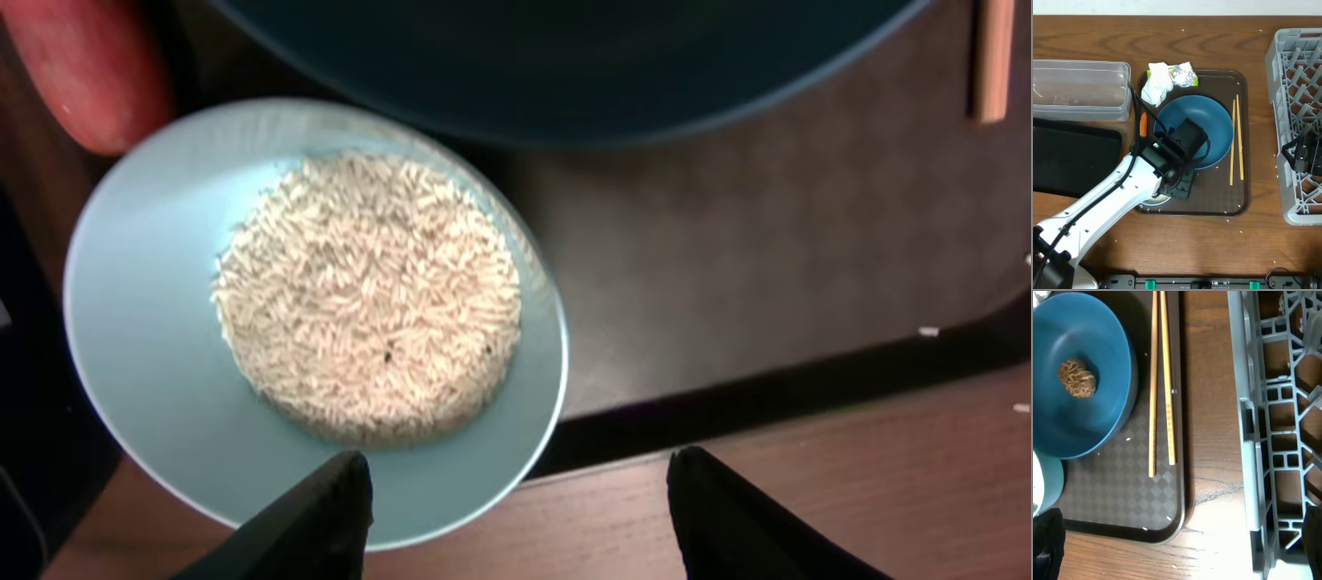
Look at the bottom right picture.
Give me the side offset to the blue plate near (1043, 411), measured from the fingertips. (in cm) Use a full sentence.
The off-center distance of the blue plate near (1043, 411) from the gripper centerline is 20.6 cm to the left.
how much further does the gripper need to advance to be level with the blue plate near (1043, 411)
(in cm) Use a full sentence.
Along the tool axis, the blue plate near (1043, 411) sits beyond the tool tip by 28.0 cm.
